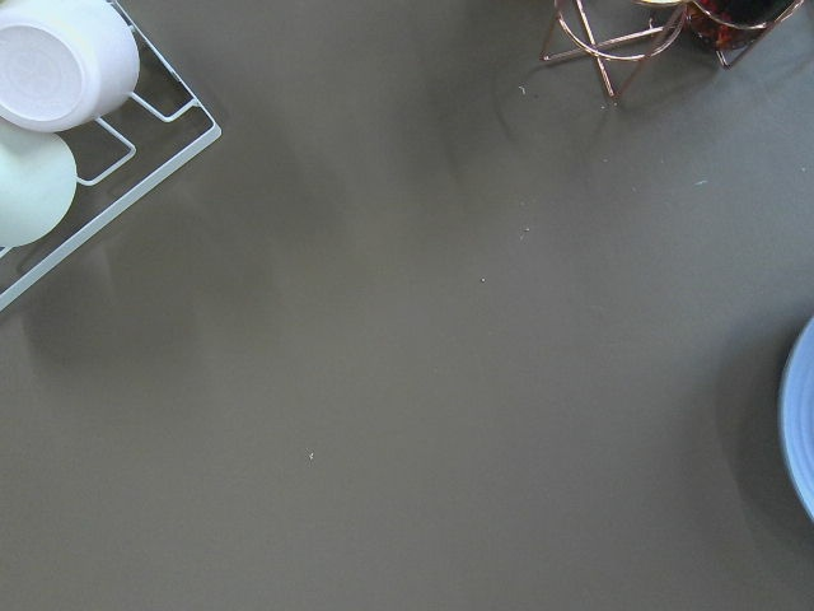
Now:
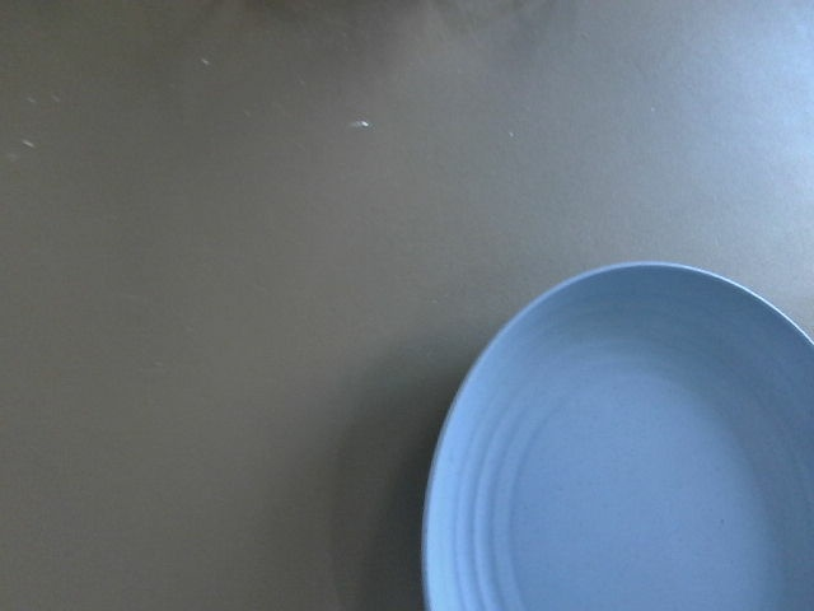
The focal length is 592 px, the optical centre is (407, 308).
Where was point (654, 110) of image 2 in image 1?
out of view
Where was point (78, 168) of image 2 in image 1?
[552, 240]
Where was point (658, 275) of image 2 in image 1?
out of view
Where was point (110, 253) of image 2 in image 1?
[577, 285]
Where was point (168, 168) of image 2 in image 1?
[597, 231]
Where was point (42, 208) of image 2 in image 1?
[540, 265]
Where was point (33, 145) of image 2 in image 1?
[528, 230]
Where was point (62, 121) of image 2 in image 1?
[539, 214]
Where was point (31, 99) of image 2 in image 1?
[521, 204]
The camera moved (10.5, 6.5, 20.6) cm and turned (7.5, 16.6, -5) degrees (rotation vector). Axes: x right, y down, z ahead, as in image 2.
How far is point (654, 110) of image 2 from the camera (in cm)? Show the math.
Match in image 1: out of view, so can't triangulate
Estimated depth ~ 32.2 cm
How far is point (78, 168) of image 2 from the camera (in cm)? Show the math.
Match in image 1: (552, 240)
Lens distortion: small
Corrected for the turn = (552, 240) rotated by (-7.5, -16.6, 5) degrees = (379, 324)
Disparity in x = 379 - 78 = 301 px
Pixels from centre = 379 - 407 = -28 px
Depth = (focal length * move right - pixels from centre * move ahead) / disparity = (592 * 10.5 - (-28) * 20.6) / 301 = (6216 - (-576.8)) / 301 = 6792.8 / 301 = 22.6 cm
